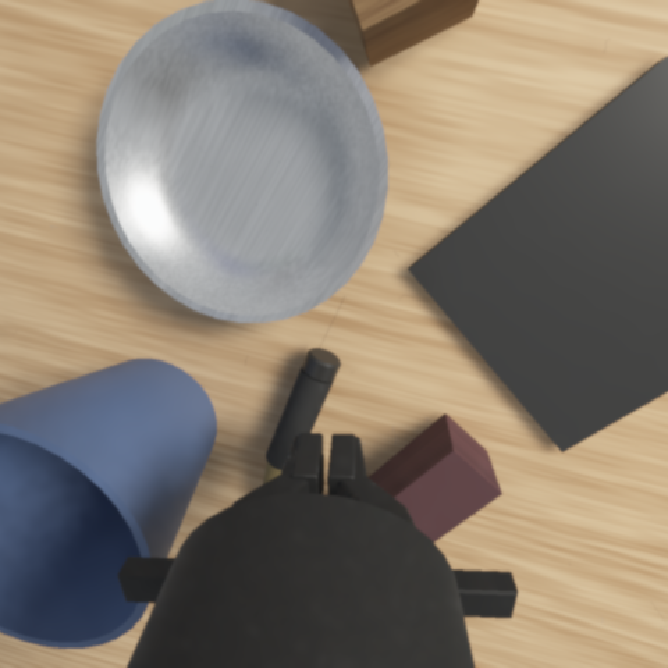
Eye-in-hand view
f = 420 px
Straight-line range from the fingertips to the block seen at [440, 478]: forty-four millimetres.
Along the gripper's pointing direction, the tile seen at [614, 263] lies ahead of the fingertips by thirty-five millimetres.
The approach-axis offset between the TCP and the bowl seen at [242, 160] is forty-nine millimetres.
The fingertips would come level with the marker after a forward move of twenty-eight millimetres.
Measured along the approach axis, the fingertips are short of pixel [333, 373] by thirty-one millimetres.
